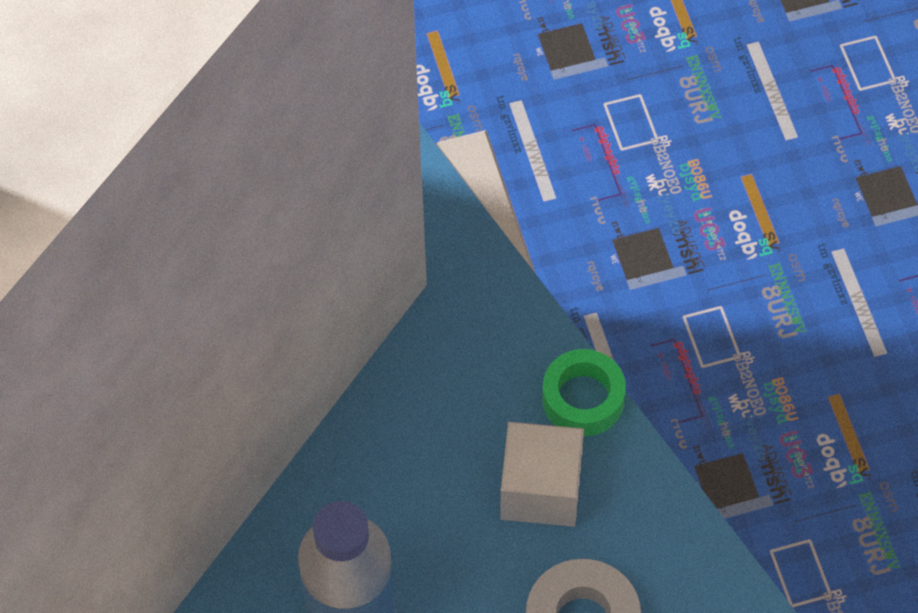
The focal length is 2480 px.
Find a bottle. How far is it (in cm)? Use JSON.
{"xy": [346, 563], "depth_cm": 134.8}
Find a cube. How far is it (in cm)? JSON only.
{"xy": [541, 474], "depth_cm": 145.3}
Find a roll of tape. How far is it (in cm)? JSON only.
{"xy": [587, 368], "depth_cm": 152.3}
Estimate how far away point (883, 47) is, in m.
2.584
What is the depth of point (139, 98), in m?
1.102
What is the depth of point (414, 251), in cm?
151.0
